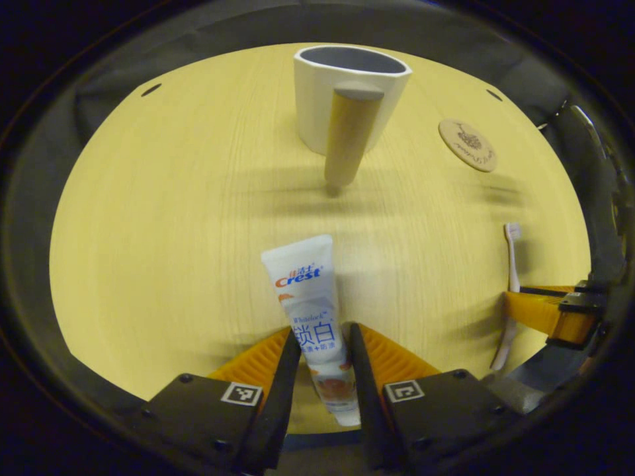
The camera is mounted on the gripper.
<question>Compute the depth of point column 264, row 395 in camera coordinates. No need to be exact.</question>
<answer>66 millimetres.</answer>
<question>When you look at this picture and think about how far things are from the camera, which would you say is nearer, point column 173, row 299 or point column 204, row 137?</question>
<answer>Point column 173, row 299.</answer>
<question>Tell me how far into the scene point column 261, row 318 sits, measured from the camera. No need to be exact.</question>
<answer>138 millimetres.</answer>
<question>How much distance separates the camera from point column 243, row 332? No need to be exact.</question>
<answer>134 millimetres.</answer>
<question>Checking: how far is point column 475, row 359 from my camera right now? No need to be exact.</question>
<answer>131 millimetres.</answer>
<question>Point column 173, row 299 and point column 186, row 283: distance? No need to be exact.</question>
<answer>21 millimetres.</answer>
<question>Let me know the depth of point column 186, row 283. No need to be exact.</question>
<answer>141 millimetres.</answer>
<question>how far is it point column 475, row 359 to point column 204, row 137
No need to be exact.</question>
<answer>381 millimetres.</answer>
